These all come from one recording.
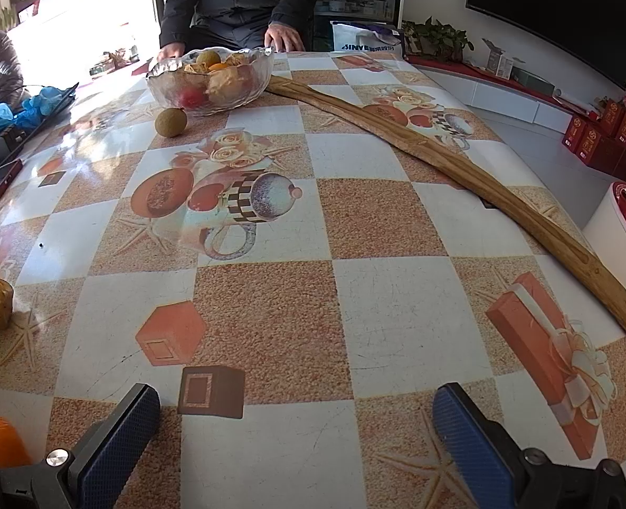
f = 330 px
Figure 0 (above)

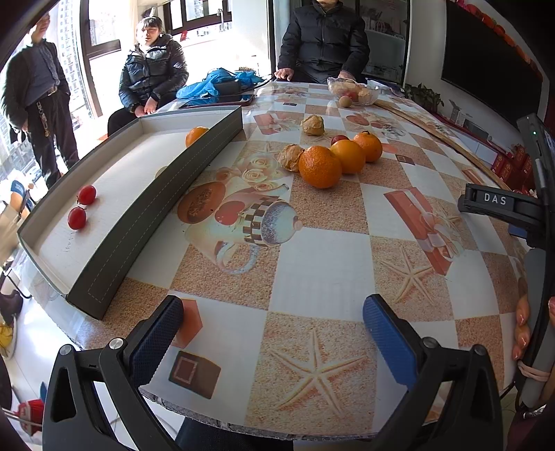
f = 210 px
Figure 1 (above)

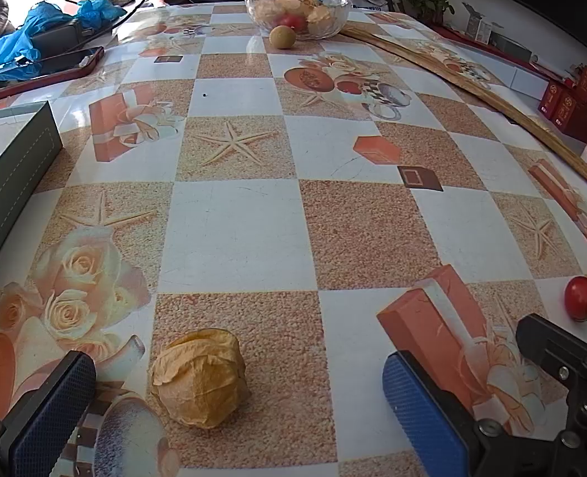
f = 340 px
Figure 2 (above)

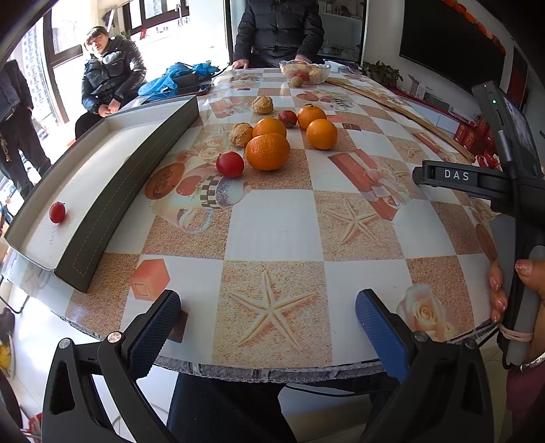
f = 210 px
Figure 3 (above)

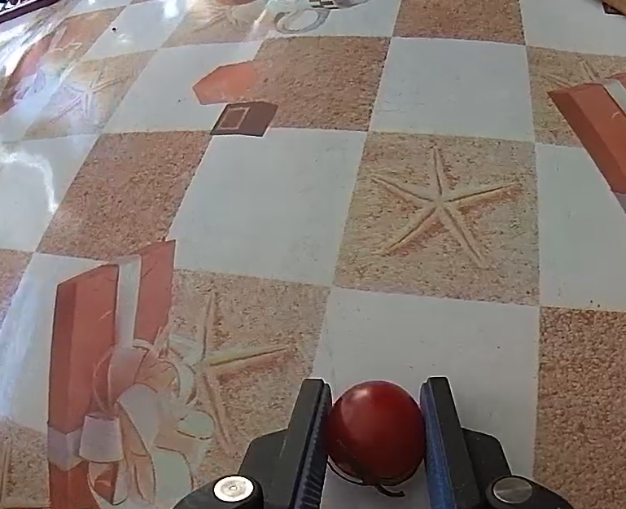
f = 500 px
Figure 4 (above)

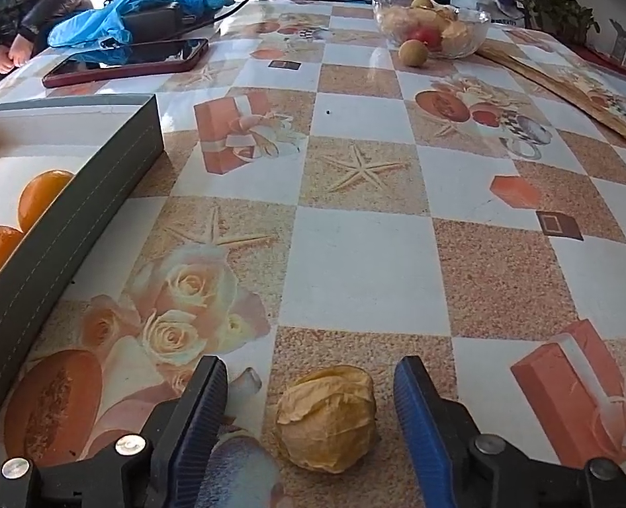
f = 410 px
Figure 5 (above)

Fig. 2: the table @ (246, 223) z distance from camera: 15.2 centimeters
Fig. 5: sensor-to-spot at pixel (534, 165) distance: 22.7 centimeters
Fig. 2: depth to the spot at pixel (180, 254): 13.6 centimeters
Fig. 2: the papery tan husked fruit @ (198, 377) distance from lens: 8.6 centimeters
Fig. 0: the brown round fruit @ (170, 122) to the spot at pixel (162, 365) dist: 19.8 centimeters
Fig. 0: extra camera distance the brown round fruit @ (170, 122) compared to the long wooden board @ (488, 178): 3.2 centimeters
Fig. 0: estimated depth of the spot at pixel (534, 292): 14.5 centimeters
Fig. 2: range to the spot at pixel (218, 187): 16.5 centimeters
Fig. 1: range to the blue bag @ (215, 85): 40.4 centimeters
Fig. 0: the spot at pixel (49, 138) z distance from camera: 27.5 centimeters
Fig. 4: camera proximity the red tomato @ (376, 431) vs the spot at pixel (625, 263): the red tomato @ (376, 431)
